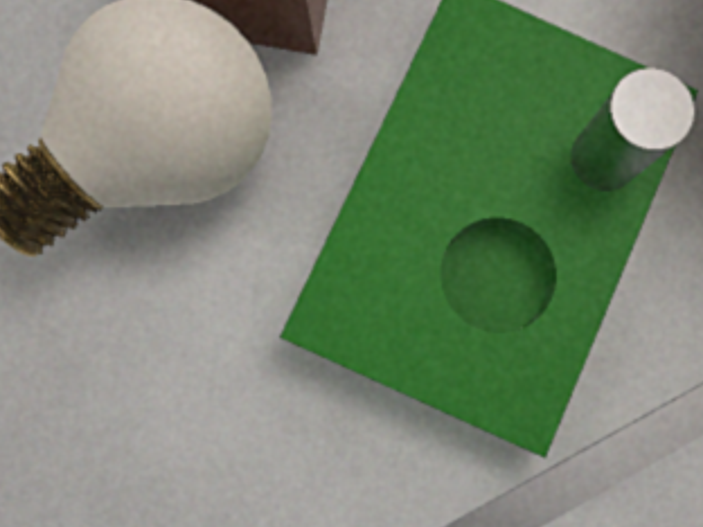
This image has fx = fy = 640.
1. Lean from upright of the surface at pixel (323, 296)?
90 deg
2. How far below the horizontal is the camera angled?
79 deg
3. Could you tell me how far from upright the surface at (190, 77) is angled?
61 deg
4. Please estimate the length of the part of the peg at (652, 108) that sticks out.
3.8 centimetres
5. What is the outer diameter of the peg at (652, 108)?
2.3 centimetres
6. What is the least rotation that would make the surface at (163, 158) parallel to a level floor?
54 deg
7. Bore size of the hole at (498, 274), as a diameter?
3.7 centimetres
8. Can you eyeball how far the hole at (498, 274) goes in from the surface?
1.3 centimetres
